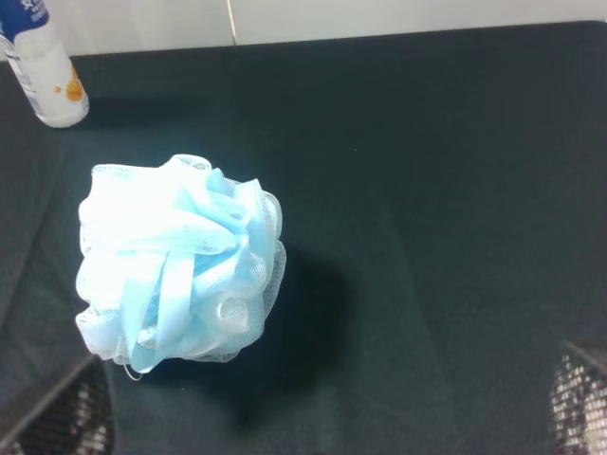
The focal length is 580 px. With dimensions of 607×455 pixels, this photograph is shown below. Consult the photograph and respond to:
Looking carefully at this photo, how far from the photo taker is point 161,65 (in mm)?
597

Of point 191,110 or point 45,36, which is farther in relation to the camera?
point 191,110

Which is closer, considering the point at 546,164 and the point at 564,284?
the point at 564,284

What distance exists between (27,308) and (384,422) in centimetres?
25.9

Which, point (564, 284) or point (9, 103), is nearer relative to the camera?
point (564, 284)

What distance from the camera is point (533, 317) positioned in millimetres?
389

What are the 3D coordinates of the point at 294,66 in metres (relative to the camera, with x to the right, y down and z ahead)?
(-0.011, -0.164, 0.587)

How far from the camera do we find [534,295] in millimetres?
400

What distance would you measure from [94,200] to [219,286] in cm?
9.0

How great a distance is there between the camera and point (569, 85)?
0.55m

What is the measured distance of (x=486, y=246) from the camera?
42.8cm

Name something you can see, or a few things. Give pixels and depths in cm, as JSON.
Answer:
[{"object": "bath pouf", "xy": [181, 261], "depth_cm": 31.3}]

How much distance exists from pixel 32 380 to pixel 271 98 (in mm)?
320

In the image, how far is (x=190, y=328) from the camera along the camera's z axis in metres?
0.32

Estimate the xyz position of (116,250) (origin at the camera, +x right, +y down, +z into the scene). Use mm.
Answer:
(-104, 12, 319)

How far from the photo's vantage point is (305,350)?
0.38 metres

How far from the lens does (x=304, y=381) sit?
0.36 meters

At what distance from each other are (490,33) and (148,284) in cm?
47.2
